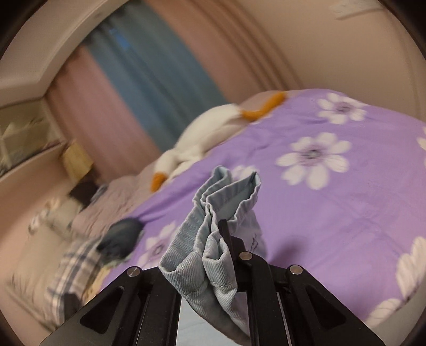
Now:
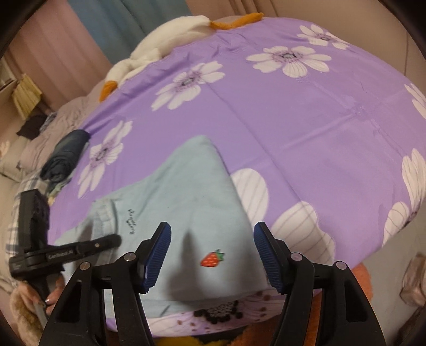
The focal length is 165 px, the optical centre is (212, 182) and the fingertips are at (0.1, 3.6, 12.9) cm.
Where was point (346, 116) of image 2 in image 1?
[354, 231]
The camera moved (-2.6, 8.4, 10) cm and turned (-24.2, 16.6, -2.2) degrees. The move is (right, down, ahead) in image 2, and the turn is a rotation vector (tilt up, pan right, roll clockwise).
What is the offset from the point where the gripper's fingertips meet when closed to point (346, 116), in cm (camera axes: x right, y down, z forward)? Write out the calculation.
In image 1: (354, 231)
Lens distortion: too large to triangulate
Depth ≈ 15.8 cm
Right of the camera ≈ 18.5 cm
Down from the camera ≈ -9.2 cm
Offset = (right, down, depth) - fingertips = (18.5, -9.2, 15.8) - (0.1, 3.6, 12.9) = (18.4, -12.8, 2.9) cm
Between the fingers? no
